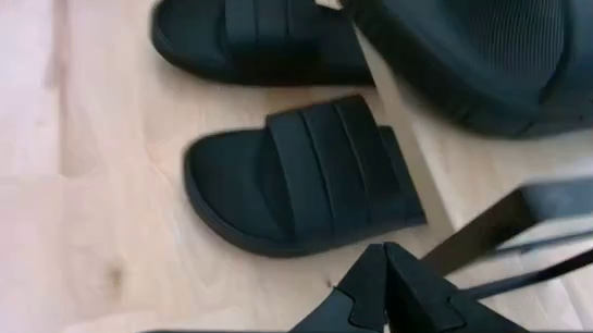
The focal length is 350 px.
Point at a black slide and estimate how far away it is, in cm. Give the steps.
Location: (299, 186)
Edges: (280, 113), (318, 251)
Apparent size = √((318 - 280)² + (251 - 113)²) = 143 px
Real size ≈ 10.0 cm
Depth = focal length × real size / apparent size = 350 × 10.0 / 143 = 24.5 cm
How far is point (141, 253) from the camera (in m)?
0.22
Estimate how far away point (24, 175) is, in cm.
22.5
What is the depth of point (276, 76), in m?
0.31
